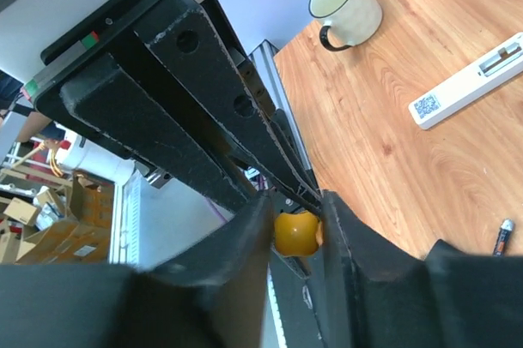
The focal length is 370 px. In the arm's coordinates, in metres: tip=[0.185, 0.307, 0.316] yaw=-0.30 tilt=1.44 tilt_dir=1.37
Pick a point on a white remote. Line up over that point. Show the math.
White remote: at (506, 61)
Spot straight below the gripper: (484, 295)
Error right in the image ≈ 0.087 m
Error up in the image ≈ 0.236 m
Image right, in the arm's axes = (cos(yaw), sin(yaw)) = (cos(-0.30), sin(-0.30)) = (0.955, -0.296)
Image up, in the arm's axes = (-sin(yaw), cos(yaw)) = (0.296, 0.955)
Move = error right * image right + error up * image up = 0.087 * (0.955, -0.296) + 0.236 * (0.296, 0.955) = (0.153, 0.200) m
Target = tip + move = (0.185, 0.307) + (0.153, 0.200) = (0.338, 0.507) m
Distance to move = sqrt(0.153^2 + 0.200^2) = 0.252 m
Lined up already (within 0.02 m)? 0.252 >= 0.02, so no
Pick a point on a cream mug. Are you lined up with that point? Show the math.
Cream mug: at (344, 7)
Spot straight below the gripper: (484, 295)
Error right in the image ≈ -0.074 m
Error up in the image ≈ 0.387 m
Image right, in the arm's axes = (cos(yaw), sin(yaw)) = (cos(-0.30), sin(-0.30)) = (0.955, -0.296)
Image up, in the arm's axes = (-sin(yaw), cos(yaw)) = (0.296, 0.955)
Move = error right * image right + error up * image up = -0.074 * (0.955, -0.296) + 0.387 * (0.296, 0.955) = (0.044, 0.391) m
Target = tip + move = (0.185, 0.307) + (0.044, 0.391) = (0.229, 0.698) m
Distance to move = sqrt(0.044^2 + 0.391^2) = 0.393 m
Lined up (within 0.02 m)? 0.393 >= 0.02, so no
